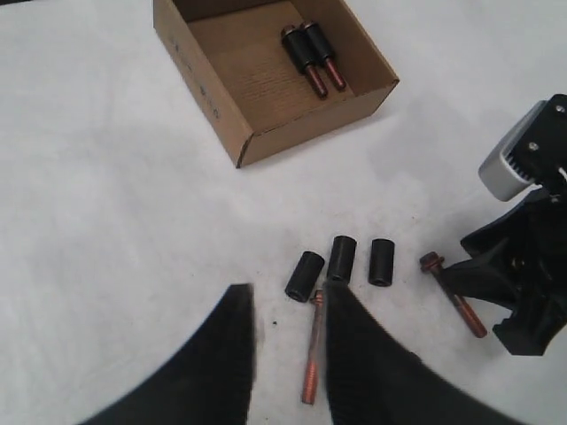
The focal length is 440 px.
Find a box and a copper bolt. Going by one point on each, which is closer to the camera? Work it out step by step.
Box: at (262, 108), depth ≈ 37.6 cm
Copper bolt: at (312, 371), depth ≈ 29.4 cm
Depths: 29.4 < 37.6
Closer to the camera: copper bolt
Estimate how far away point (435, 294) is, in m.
0.35
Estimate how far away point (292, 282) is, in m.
0.31
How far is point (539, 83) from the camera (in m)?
0.48
